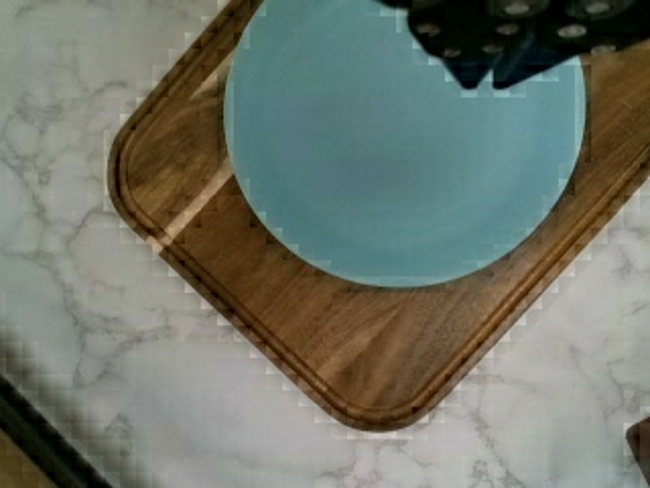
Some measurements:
Prompt: Locate the board with one point.
Response: (x=352, y=344)

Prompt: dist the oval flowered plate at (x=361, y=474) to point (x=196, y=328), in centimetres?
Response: I can't answer that: there isn't an oval flowered plate in the photo.

Prompt: Point to the plate.
Response: (x=403, y=153)

